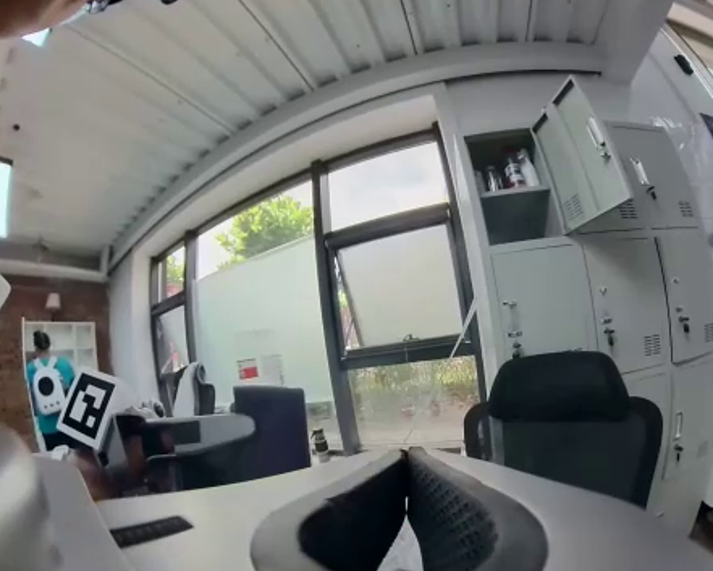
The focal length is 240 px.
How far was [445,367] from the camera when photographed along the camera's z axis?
1385 millimetres

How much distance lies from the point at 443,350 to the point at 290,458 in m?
1.287

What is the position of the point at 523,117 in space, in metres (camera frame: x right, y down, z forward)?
(0.915, -1.050, 1.139)

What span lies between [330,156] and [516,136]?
148.4cm

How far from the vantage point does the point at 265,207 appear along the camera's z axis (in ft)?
7.201

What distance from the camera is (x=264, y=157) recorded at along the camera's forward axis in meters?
1.847

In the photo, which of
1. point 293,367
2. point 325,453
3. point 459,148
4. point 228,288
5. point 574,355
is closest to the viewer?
point 574,355

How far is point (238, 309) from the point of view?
2139 millimetres

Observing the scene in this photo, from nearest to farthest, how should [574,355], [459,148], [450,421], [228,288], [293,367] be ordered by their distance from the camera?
[574,355], [459,148], [450,421], [293,367], [228,288]

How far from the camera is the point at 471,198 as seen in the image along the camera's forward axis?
736 millimetres

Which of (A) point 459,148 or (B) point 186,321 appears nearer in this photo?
(A) point 459,148

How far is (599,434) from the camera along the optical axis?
345 mm

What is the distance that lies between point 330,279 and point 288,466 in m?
1.541

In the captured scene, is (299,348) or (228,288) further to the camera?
(228,288)

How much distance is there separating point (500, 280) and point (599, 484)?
0.634 meters

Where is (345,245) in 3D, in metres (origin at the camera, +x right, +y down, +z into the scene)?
(-0.083, -0.289, 1.781)

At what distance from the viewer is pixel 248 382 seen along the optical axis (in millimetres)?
1244

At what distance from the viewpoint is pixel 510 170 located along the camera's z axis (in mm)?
797

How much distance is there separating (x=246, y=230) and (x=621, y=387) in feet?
8.593

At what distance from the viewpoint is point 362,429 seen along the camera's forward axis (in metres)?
1.555

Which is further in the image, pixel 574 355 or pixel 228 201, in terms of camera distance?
pixel 228 201

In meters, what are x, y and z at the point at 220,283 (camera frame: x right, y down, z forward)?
(-1.305, -0.046, 2.300)

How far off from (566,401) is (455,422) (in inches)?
42.37
